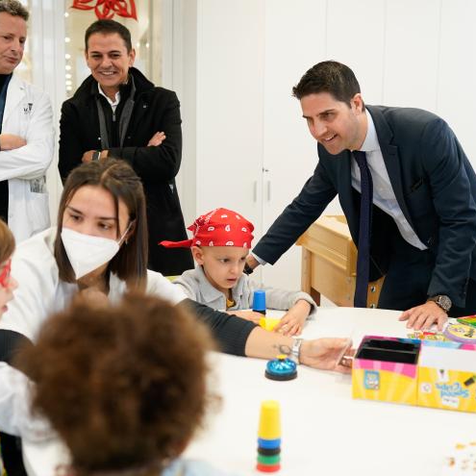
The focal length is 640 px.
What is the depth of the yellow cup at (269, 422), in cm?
108.5
